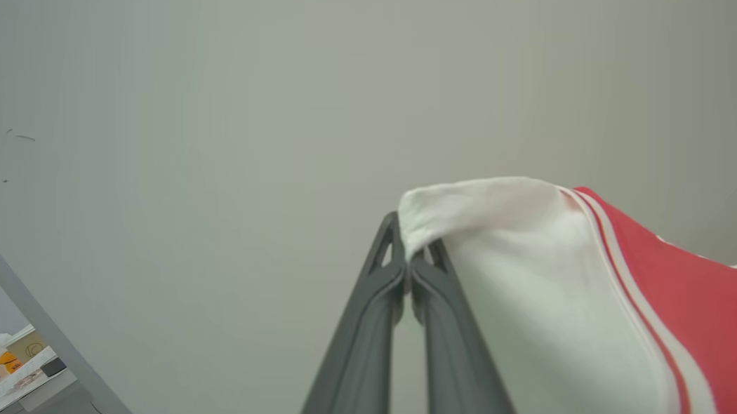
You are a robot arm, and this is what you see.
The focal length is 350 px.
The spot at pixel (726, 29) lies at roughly 0.388 m from the camera.
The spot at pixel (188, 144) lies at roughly 0.429 m from the camera.
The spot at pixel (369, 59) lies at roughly 0.409 m from the camera.
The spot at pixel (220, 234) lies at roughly 0.446 m from the camera.
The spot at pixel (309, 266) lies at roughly 0.455 m from the camera.
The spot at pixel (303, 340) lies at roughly 0.475 m from the camera.
